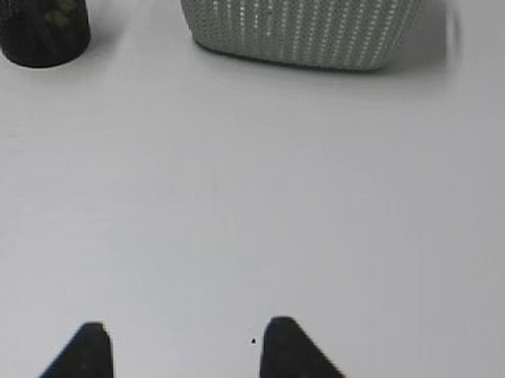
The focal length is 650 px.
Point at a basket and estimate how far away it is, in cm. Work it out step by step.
Location: (311, 5)
Endpoints: (182, 7), (422, 7)
Size in pixels = 422 - 182 = 240 px
True size ≈ 17.0 cm
Depth = focal length * true size / size in pixels = 650 * 17.0 / 240 = 46.0 cm
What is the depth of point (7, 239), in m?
0.40
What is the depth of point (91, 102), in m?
0.48
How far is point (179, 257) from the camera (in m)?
0.39
